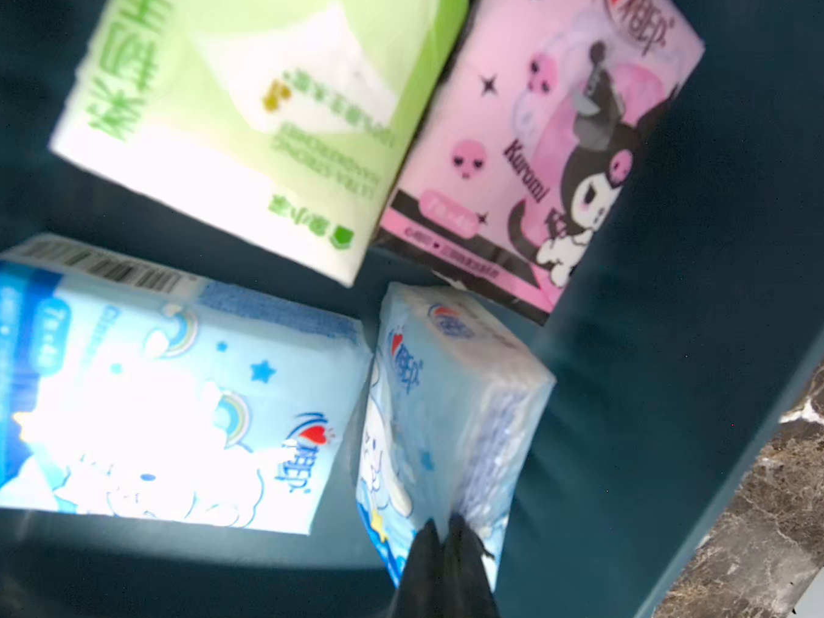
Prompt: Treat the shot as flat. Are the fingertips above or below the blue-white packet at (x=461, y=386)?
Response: In the shot, the fingertips are below the blue-white packet at (x=461, y=386).

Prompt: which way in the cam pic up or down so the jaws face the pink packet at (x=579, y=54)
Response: As shown by the wrist cam, the gripper reaches the pink packet at (x=579, y=54) in aim by moving up.

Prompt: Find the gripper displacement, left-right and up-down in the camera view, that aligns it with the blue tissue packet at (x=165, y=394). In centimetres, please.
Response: The end effector points straight at the blue tissue packet at (x=165, y=394) after shifting 5.7 cm to the left and 3.5 cm up.

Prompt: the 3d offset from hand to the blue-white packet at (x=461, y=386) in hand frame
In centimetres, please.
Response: Relative to the gripper's fingertips, the blue-white packet at (x=461, y=386) is positioned 0.4 cm to the right, 3.7 cm up and 0.6 cm forward.

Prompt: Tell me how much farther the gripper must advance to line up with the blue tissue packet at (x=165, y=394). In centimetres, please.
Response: In the gripper's forward direction, the gap from the tips to the blue tissue packet at (x=165, y=394) measures 0.6 cm.

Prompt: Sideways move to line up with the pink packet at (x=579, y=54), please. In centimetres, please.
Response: The left-right offset of the pink packet at (x=579, y=54) with respect to the end effector is 2.8 cm to the right.

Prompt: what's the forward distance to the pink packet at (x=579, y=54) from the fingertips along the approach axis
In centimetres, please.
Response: The approach depth from the fingertips to the pink packet at (x=579, y=54) is about 3.2 cm.

